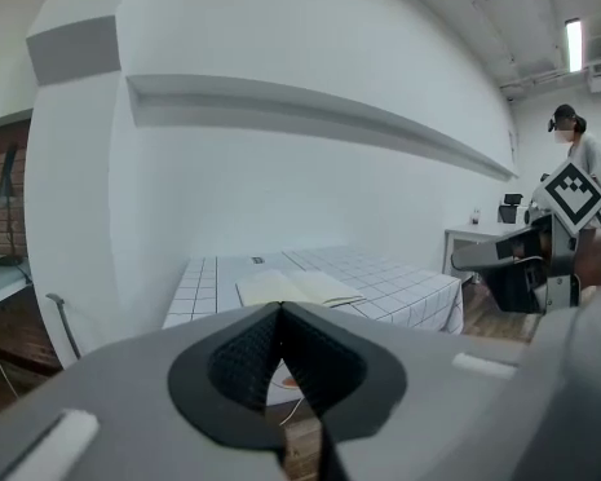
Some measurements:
Camera-to-notebook at (297, 288) range? Report lengths in centimetres. Leave out the unit.
Answer: 51.4
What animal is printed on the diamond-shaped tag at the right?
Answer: No animal; it's a black-and-white pixel-like marker
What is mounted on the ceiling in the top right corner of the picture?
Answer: A lit tube light
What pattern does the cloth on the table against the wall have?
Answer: It has a grid of thin dark lines on white.
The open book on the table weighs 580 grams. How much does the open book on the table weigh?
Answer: The open book weighs 580 grams.
Which object lies further away from the lens, the spot at pixel (370, 102) or the spot at pixel (425, 296)?
Answer: spot at pixel (370, 102)
